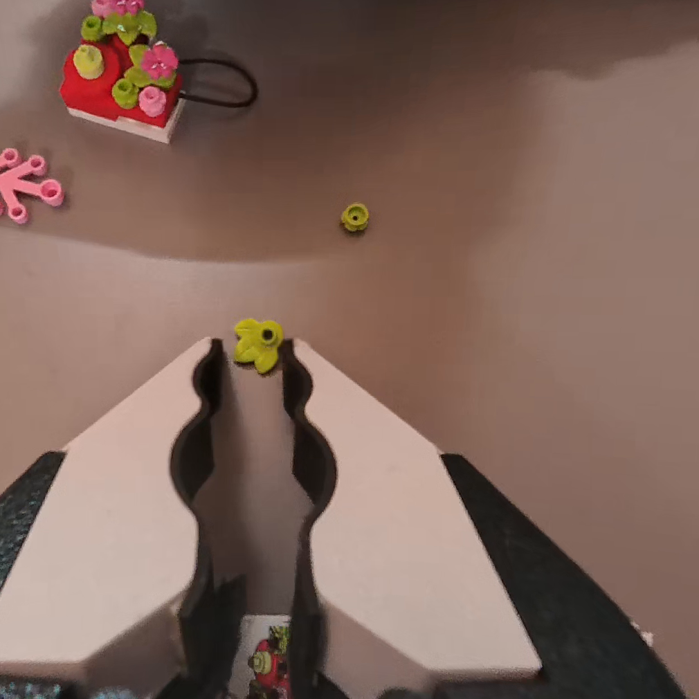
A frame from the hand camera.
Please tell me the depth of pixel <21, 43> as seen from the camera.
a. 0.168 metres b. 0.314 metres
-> a.
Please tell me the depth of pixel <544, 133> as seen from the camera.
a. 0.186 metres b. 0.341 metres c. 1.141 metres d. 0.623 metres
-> a.
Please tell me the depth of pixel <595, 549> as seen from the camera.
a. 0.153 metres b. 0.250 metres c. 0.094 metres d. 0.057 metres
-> a.
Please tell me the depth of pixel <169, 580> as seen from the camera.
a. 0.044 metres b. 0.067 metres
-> b.
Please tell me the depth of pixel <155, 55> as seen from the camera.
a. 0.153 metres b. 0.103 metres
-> a.
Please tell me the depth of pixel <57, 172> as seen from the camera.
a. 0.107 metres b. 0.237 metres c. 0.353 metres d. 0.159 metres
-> d.
